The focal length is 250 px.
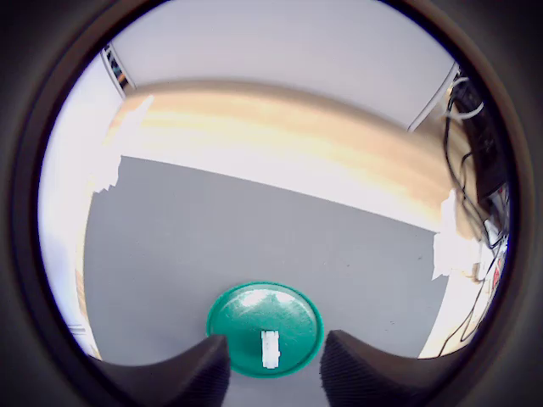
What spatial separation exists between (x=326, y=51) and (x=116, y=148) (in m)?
0.225

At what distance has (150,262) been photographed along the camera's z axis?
0.166 metres

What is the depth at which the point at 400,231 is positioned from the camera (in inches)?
6.71

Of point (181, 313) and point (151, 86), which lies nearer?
point (181, 313)

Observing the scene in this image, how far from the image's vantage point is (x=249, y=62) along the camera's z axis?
0.166m

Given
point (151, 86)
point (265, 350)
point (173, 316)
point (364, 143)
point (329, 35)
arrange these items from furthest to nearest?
point (151, 86), point (364, 143), point (173, 316), point (265, 350), point (329, 35)

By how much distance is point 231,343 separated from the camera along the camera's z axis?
5.91 inches

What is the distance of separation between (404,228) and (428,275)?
5.6 centimetres

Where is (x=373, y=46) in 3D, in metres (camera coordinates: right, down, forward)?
(0.069, -0.114, 0.101)

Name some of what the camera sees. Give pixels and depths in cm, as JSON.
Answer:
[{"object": "green lid", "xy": [263, 330], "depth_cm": 15.3}, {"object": "white terminal", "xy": [270, 349], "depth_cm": 13.6}]

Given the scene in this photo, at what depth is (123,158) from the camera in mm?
187

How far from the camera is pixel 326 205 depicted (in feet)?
0.575

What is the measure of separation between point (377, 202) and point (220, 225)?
0.401 feet

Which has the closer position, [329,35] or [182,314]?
[329,35]

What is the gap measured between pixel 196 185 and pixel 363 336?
0.182 meters

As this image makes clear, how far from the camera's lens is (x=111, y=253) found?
16.7 cm

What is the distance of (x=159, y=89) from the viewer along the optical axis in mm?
206

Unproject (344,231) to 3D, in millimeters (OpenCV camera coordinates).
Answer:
(51, 15, 171)
